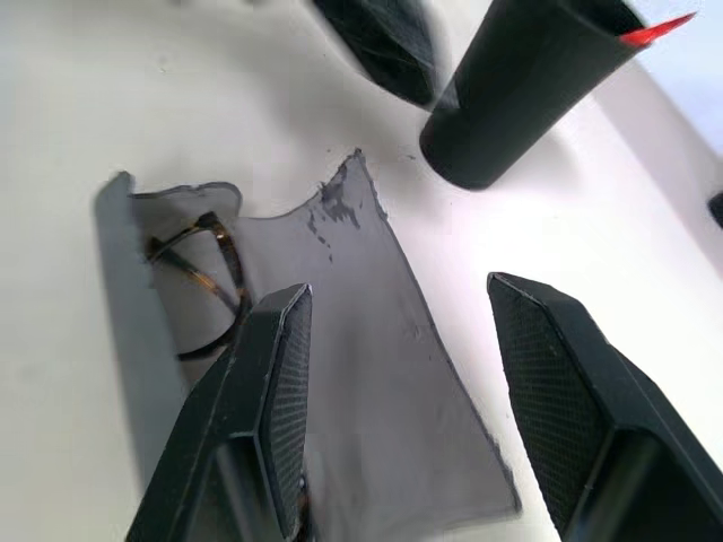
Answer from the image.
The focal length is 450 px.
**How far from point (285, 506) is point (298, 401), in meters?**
0.016 meters.

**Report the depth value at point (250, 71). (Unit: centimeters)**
26.4 centimeters.

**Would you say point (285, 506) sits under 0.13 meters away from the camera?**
Yep.

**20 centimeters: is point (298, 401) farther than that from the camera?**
Nope.

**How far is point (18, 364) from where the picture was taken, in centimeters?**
14.0 centimeters.

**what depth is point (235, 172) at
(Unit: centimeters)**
22.0 centimeters.

